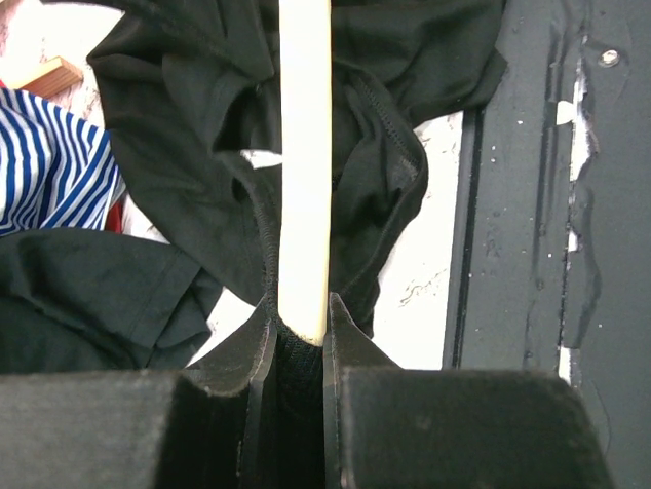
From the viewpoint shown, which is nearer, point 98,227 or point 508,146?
point 508,146

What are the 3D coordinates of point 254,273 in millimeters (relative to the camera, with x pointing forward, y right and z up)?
(291, -51, -21)

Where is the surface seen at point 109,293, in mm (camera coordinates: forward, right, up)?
(285, -154, -35)

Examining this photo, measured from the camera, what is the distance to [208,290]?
1.016 feet

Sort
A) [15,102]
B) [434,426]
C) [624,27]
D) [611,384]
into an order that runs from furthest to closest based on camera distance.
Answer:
[15,102]
[624,27]
[611,384]
[434,426]

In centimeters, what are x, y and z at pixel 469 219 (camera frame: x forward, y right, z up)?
(27.6, 10.0, 1.7)

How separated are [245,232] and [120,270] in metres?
0.091

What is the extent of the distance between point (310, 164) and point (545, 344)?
0.750 ft

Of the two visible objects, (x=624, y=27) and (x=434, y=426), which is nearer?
(x=434, y=426)

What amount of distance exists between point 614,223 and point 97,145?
1.232ft

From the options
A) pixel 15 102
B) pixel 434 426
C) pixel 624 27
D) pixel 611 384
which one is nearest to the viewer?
pixel 434 426

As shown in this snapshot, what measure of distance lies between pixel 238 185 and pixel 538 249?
0.210m

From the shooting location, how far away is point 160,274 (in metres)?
0.292

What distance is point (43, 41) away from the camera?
39.9 cm

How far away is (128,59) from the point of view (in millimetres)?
331

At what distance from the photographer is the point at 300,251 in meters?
0.098

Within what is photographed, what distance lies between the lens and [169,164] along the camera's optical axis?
12.15 inches

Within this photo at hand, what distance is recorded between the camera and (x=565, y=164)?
0.866 ft

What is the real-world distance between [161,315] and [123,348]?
41mm

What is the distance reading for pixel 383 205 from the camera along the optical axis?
0.264m

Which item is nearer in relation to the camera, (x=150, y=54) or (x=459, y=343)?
(x=459, y=343)

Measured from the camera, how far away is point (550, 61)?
275mm

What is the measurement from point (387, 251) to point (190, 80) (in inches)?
6.85
